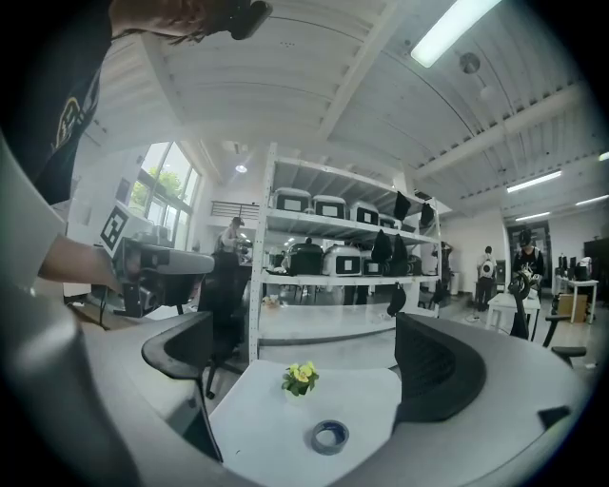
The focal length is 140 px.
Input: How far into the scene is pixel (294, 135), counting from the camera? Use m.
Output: From the lens, pixel (294, 135) is about 1.602 meters away.
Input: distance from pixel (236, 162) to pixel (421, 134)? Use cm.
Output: As the crow flies, pixel (236, 162) to pixel (421, 134) is 537.9 centimeters.
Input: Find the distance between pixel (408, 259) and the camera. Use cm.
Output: The distance between the lens and pixel (408, 259) is 144.3 centimeters.
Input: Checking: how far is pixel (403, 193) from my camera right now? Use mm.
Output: The camera sees pixel (403, 193) at a depth of 1228 millimeters.
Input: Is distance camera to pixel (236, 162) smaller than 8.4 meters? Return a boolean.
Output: true
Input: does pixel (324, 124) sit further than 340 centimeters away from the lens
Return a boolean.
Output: false
